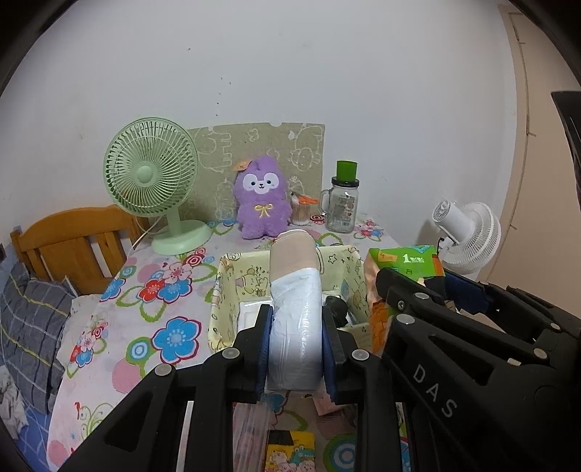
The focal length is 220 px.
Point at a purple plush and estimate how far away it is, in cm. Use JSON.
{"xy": [261, 200], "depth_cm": 52.8}
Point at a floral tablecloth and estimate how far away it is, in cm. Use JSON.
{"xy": [152, 327], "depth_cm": 29.9}
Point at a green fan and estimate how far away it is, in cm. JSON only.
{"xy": [152, 182], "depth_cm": 35.5}
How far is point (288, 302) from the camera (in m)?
0.109
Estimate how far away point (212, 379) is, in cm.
6.0
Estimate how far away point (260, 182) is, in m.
0.536
